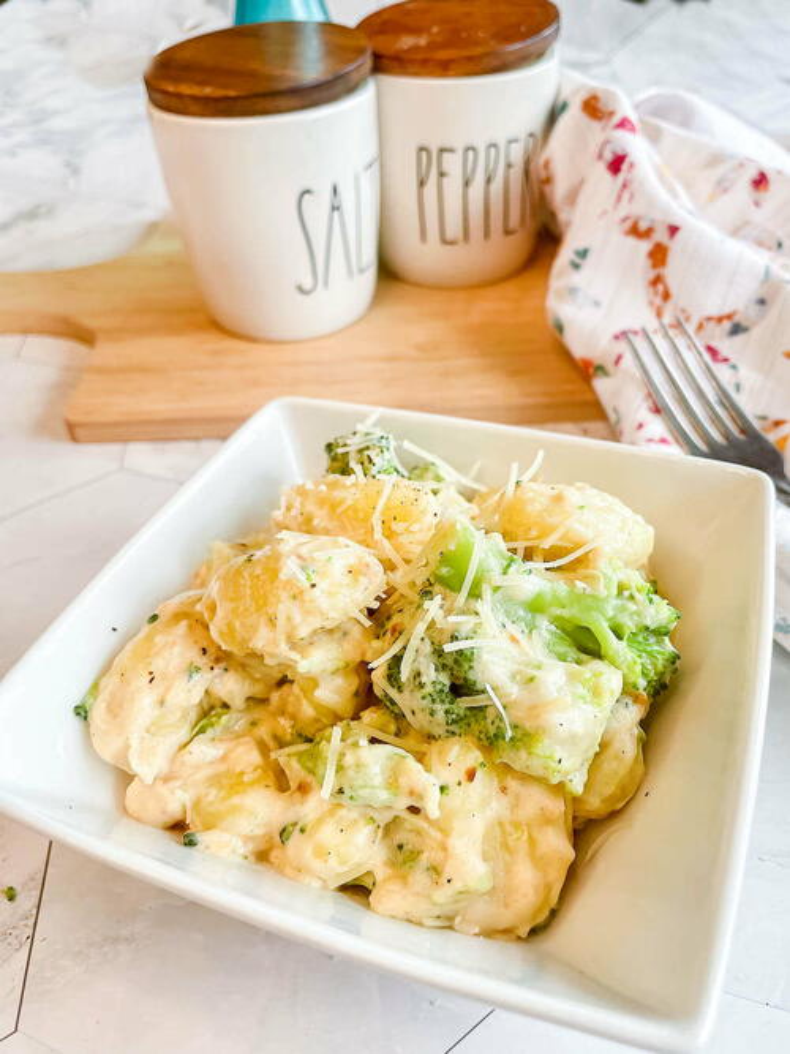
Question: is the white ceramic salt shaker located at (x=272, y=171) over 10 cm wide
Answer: no

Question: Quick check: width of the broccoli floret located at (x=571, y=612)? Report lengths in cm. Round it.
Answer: Just about 3 cm.

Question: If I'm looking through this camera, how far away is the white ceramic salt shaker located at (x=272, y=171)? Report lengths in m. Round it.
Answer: The white ceramic salt shaker located at (x=272, y=171) sits about 0.41 m away.

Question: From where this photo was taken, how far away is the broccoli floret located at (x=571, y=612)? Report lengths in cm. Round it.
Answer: Maybe 28 cm.

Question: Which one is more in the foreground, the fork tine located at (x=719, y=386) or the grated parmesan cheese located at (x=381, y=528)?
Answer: It's the grated parmesan cheese.

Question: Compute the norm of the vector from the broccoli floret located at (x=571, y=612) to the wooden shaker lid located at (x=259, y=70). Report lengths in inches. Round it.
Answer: About 8 in.

